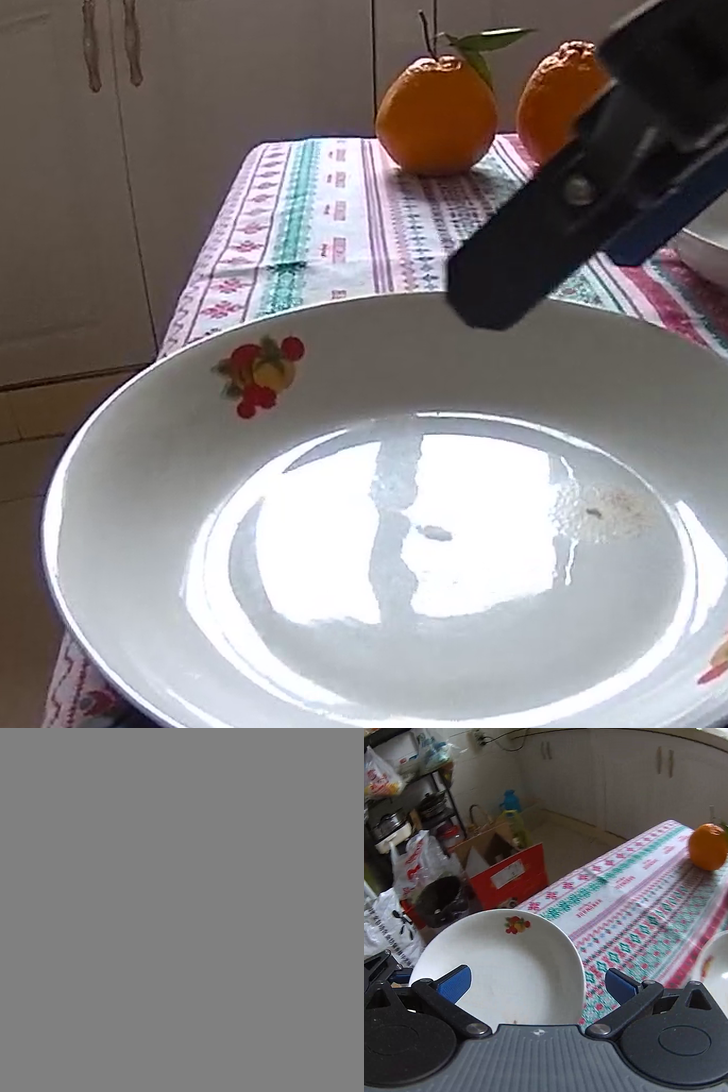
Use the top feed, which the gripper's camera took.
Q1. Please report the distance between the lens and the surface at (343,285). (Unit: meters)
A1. 0.347

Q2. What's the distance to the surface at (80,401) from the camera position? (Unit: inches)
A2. 51.2

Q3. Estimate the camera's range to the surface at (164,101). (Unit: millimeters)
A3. 1094

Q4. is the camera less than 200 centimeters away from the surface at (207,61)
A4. Yes.

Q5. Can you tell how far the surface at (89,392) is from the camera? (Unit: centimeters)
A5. 129.5

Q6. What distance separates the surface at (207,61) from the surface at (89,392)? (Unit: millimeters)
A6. 578

